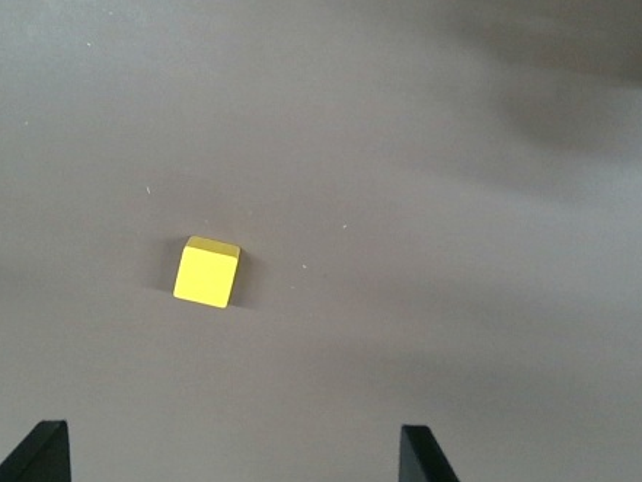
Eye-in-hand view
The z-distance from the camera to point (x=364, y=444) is 60.1 cm.
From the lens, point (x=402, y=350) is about 58.1 cm away.
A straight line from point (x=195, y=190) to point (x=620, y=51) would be 41.2 cm long.
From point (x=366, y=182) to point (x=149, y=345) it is 27.2 cm.
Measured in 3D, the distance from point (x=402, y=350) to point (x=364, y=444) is 11.3 cm.
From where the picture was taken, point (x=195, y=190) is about 53.3 cm away.
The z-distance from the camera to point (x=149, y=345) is 56.4 cm.
